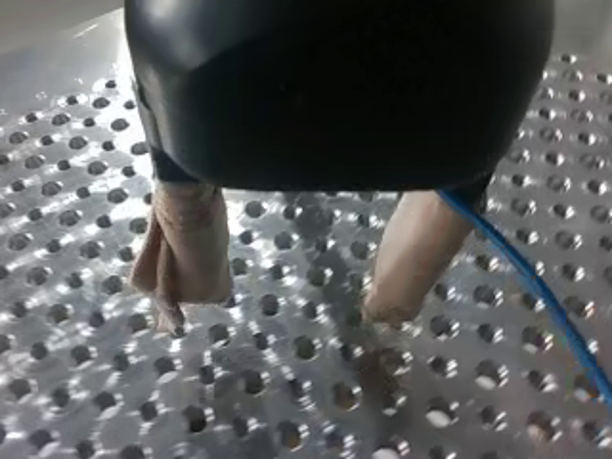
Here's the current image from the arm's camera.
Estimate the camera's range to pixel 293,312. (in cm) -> Roughly 19.4 cm
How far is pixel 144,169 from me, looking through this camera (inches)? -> Roughly 9.5 in
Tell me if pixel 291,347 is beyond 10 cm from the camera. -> Yes
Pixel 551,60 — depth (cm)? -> Roughly 28.4 cm
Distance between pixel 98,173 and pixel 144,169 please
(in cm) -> Roughly 2.0 cm
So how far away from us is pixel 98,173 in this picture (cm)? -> Roughly 24.1 cm
